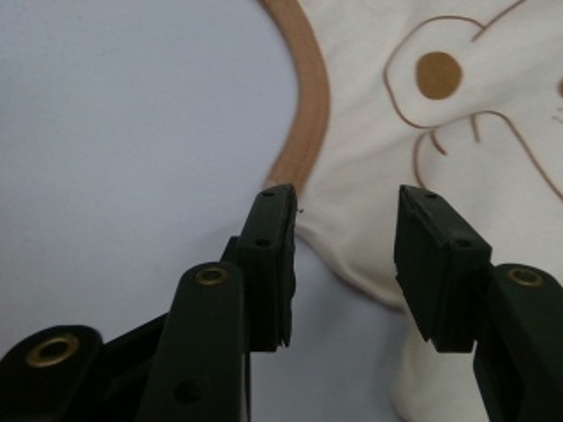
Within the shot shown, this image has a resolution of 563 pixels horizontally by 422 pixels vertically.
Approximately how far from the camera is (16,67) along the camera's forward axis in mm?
186

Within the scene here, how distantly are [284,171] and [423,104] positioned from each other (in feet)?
0.213

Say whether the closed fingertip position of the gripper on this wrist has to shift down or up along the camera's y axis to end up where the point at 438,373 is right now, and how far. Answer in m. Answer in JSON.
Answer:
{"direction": "down", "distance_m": 0.034}

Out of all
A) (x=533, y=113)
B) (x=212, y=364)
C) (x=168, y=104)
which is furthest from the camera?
(x=168, y=104)

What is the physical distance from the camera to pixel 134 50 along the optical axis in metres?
0.183

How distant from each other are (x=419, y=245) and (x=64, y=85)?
0.170 meters

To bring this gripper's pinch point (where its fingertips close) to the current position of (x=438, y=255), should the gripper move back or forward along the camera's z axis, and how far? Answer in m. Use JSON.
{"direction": "back", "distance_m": 0.039}

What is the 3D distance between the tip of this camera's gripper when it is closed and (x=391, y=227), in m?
0.016

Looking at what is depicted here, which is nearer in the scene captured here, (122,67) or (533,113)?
(533,113)

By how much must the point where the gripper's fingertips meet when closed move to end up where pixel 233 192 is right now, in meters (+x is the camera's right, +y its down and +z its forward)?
(-0.038, -0.014, 0.032)

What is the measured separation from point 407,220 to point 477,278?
24 millimetres

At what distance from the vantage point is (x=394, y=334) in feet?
0.356

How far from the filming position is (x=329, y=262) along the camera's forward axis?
0.126 meters

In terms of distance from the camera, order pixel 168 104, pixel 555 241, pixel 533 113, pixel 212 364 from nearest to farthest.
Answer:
pixel 212 364
pixel 555 241
pixel 533 113
pixel 168 104

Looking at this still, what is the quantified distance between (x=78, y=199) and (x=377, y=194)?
0.364 feet

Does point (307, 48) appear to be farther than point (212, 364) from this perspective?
Yes

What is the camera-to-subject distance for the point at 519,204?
11.7 cm

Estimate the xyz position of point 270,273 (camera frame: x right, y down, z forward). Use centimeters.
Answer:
(-0.2, 1.3, 7.9)

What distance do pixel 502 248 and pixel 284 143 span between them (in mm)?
87

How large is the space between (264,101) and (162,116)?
0.043 m

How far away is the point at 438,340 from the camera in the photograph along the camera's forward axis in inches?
2.92

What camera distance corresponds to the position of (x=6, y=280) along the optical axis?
14.0cm

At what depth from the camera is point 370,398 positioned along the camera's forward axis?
0.358 ft

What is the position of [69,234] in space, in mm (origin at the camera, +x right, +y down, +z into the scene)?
(-76, 9, 145)

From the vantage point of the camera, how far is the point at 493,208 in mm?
118

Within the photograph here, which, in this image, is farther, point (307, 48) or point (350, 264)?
point (307, 48)

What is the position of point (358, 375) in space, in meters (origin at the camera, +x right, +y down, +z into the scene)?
(0.023, 0.049, 0.112)
